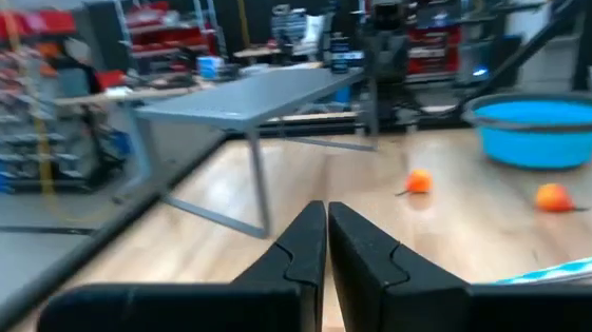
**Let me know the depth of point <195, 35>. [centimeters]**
472.8 centimeters

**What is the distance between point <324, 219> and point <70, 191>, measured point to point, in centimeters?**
337.1 centimeters

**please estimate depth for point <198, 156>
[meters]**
0.698 meters

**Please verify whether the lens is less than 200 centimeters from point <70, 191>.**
no

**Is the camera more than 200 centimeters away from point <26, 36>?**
yes

